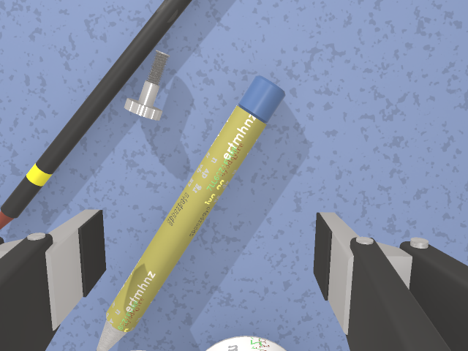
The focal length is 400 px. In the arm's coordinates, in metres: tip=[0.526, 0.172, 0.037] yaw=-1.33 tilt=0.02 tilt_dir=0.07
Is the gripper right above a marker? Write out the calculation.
Marker: at (191, 208)
Where the gripper would land: (213, 221)
Gap right in the picture ≈ -0.008 m
Gap up in the picture ≈ 0.010 m
Picture right, in the arm's axes = (cos(yaw), sin(yaw)) = (cos(-1.33), sin(-1.33)) = (0.238, -0.971)
Picture up, in the arm's axes = (-sin(yaw), cos(yaw)) = (0.971, 0.238)
Move = gap right × picture right + gap up × picture up = -0.008 × (0.238, -0.971) + 0.010 × (0.971, 0.238) = (0.008, 0.010) m
Goal = tip + move = (0.526, 0.172) + (0.008, 0.010) = (0.534, 0.182) m
Length of the move = √(0.008² + 0.010²) = 0.013 m
Lined up (within 0.02 m)? 0.013 < 0.02, so yes
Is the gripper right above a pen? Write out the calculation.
Pen: at (92, 107)
Where the gripper would land: (213, 221)
Gap right in the picture ≈ -0.047 m
Gap up in the picture ≈ 0.049 m
Picture right, in the arm's axes = (cos(yaw), sin(yaw)) = (cos(-1.33), sin(-1.33)) = (0.238, -0.971)
Picture up, in the arm's axes = (-sin(yaw), cos(yaw)) = (0.971, 0.238)
Move = gap right × picture right + gap up × picture up = -0.047 × (0.238, -0.971) + 0.049 × (0.971, 0.238) = (0.036, 0.057) m
Goal = tip + move = (0.526, 0.172) + (0.036, 0.057) = (0.562, 0.229) m
Length of the move = √(0.036² + 0.057²) = 0.067 m
Lined up (within 0.02 m)? 0.067 ≥ 0.02, so no
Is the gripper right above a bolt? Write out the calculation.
Bolt: at (149, 91)
Where the gripper would land: (213, 221)
Gap right in the picture ≈ -0.024 m
Gap up in the picture ≈ 0.055 m
Picture right, in the arm's axes = (cos(yaw), sin(yaw)) = (cos(-1.33), sin(-1.33)) = (0.238, -0.971)
Picture up, in the arm's axes = (-sin(yaw), cos(yaw)) = (0.971, 0.238)
Move = gap right × picture right + gap up × picture up = -0.024 × (0.238, -0.971) + 0.055 × (0.971, 0.238) = (0.048, 0.036) m
Goal = tip + move = (0.526, 0.172) + (0.048, 0.036) = (0.574, 0.208) m
Length of the move = √(0.048² + 0.036²) = 0.060 m
Lined up (within 0.02 m)? 0.060 ≥ 0.02, so no
